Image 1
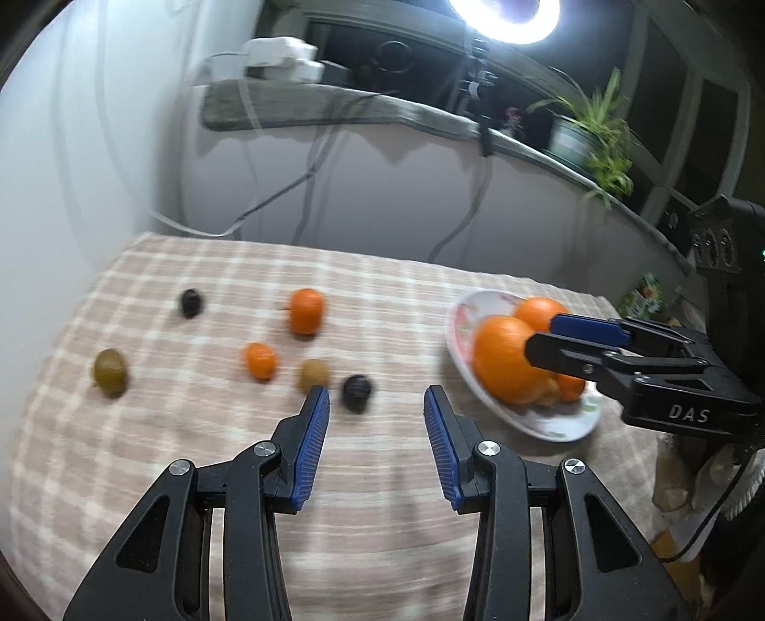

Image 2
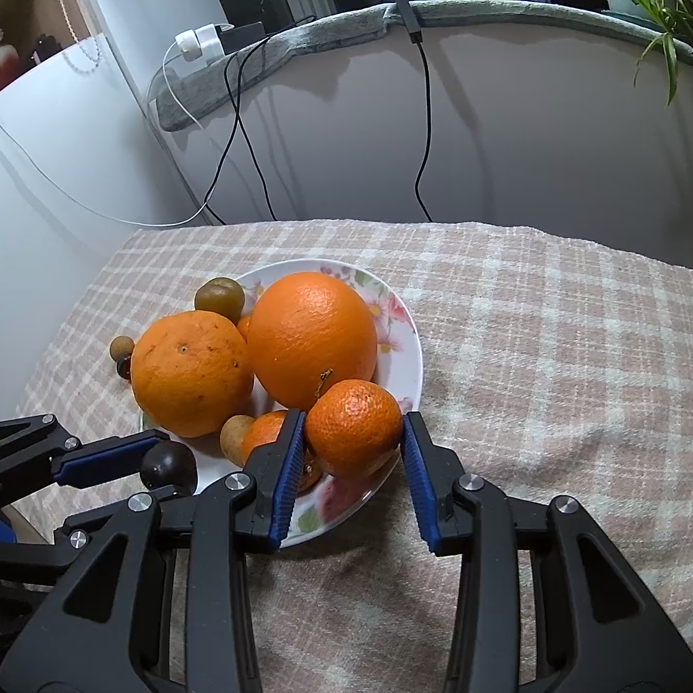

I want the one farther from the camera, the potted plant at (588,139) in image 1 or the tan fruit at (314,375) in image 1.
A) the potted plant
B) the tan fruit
A
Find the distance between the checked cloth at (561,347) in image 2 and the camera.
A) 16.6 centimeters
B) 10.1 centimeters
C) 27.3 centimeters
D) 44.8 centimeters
A
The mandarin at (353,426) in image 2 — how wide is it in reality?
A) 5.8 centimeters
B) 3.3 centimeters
B
